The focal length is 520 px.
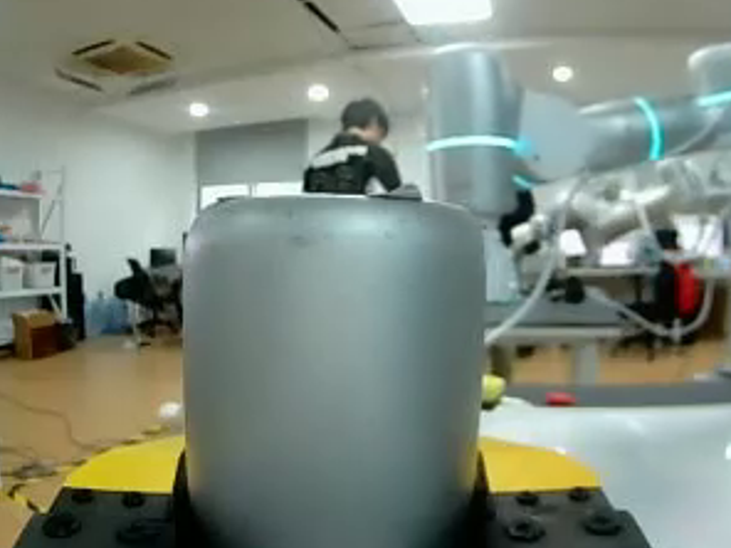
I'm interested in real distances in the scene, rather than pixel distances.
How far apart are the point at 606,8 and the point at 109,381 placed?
4.434m

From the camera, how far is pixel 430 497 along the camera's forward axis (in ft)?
0.252

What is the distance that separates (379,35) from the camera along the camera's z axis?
3.718 metres

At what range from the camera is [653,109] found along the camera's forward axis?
65.5 cm

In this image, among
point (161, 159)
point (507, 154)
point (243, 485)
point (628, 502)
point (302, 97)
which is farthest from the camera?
point (161, 159)

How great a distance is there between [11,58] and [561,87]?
5.009 metres

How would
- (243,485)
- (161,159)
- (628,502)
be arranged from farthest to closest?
1. (161,159)
2. (628,502)
3. (243,485)

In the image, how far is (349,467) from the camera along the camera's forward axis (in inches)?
2.86

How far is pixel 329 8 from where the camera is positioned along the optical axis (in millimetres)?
3240

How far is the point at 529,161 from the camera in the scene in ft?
1.893

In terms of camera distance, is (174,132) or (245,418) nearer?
(245,418)

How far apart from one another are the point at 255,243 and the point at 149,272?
201.13 inches

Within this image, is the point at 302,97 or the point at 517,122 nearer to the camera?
the point at 517,122

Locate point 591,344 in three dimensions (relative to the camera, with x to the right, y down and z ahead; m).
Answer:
(0.726, 0.239, 1.572)

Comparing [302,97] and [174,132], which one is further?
[174,132]

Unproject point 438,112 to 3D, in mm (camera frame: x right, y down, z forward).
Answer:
(82, -179, 560)

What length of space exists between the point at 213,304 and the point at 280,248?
1.4 centimetres

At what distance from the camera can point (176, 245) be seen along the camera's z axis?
227.97 inches

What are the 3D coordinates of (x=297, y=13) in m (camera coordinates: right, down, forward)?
(-0.461, -1.793, 3.277)

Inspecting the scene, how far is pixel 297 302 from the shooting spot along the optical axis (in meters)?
0.073

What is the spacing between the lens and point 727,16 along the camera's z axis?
2.851 m

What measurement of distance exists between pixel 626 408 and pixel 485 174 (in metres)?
0.416

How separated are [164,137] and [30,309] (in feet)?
8.334
